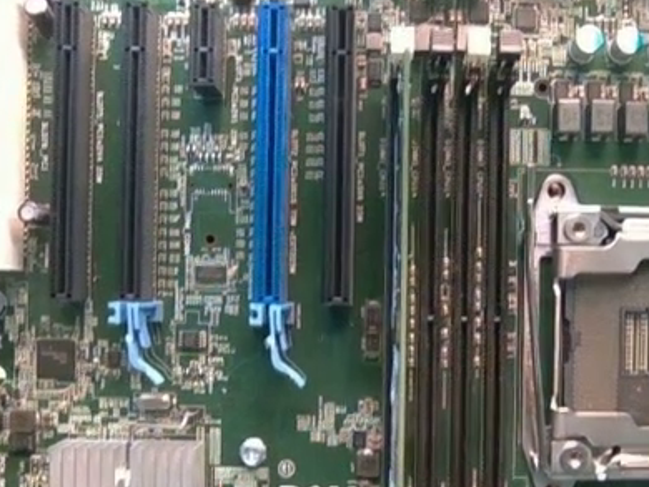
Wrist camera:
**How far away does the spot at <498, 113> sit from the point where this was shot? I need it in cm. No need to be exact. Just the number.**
20

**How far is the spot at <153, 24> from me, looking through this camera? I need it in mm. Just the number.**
210

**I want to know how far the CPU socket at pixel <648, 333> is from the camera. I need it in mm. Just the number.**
194

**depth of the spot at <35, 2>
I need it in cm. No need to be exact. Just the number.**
20

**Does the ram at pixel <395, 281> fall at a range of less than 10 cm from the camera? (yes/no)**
no

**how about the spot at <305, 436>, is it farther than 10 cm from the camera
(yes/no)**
yes

